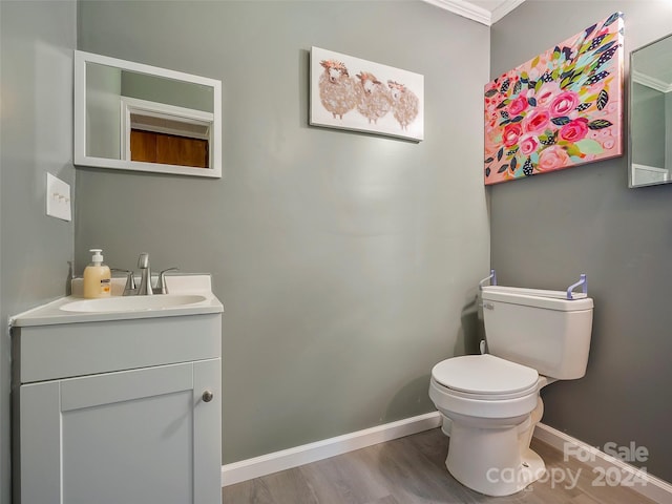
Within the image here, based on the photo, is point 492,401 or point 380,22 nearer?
point 492,401

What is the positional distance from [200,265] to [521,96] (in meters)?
1.82

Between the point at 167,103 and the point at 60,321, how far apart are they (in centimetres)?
91

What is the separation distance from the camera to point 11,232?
78 cm

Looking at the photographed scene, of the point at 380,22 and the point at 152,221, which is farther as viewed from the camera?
the point at 380,22

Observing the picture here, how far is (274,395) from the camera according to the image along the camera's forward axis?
1.49m

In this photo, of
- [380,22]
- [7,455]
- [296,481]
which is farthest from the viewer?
[380,22]

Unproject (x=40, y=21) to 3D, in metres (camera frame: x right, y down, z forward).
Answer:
(-0.82, -0.64, 0.92)

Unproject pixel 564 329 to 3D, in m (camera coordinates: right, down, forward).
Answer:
(0.97, 0.33, 1.41)

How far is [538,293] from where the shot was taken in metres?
1.61

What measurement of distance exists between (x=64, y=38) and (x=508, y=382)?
201 cm

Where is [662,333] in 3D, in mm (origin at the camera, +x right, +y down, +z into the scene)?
(1271, 317, 1289)

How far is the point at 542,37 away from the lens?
1.70 meters

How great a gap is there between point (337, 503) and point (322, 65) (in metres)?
1.87

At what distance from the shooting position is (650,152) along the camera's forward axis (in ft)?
4.21

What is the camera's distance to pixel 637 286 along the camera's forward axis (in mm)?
1355

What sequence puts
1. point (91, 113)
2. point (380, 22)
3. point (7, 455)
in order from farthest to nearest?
point (380, 22) → point (91, 113) → point (7, 455)

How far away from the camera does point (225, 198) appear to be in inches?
55.0

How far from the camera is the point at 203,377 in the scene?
956 millimetres

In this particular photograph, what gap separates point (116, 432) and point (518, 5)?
2591 mm

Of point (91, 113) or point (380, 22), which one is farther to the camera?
point (380, 22)

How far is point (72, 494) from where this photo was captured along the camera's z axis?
0.85 meters

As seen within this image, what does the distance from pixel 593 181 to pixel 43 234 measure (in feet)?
6.89
